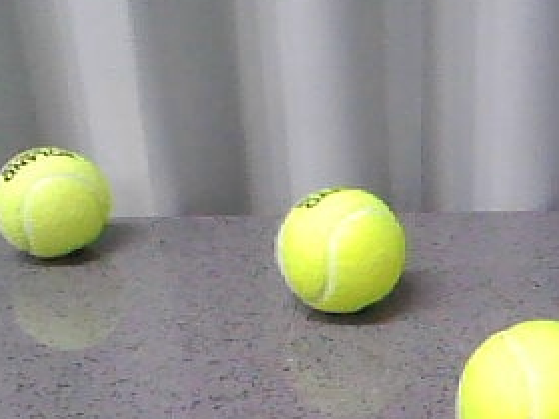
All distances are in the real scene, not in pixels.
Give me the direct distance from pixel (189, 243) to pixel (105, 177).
0.087 meters
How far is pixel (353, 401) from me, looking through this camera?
0.447 meters
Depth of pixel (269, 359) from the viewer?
0.491 meters
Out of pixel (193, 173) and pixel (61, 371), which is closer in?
pixel (61, 371)
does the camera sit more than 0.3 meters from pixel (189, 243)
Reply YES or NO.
YES
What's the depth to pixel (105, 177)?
0.700 meters
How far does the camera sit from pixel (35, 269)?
0.632 meters
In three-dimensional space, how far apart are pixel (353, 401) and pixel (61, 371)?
0.150 meters
